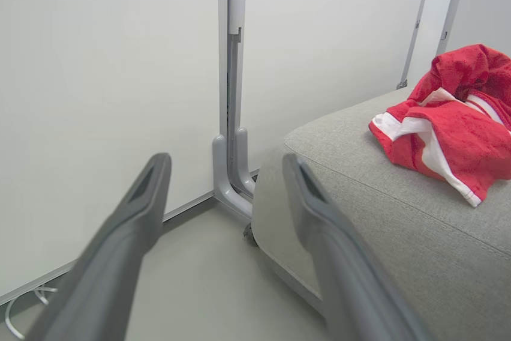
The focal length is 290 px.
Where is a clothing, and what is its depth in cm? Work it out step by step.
Location: (458, 120)
Opposite edges: (425, 74), (498, 180)
Span in pixels = √((498 − 425)² + (180 − 74)²) = 129 px
True span ≈ 16.6 cm
Depth = focal length × true span ÷ span in pixels = 290 × 16.6 ÷ 129 = 37.3 cm
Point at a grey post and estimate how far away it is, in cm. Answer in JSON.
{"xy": [230, 84], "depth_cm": 74.9}
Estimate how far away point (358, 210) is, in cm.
39.7
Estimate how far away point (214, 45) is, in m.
0.666
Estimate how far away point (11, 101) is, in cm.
44.2
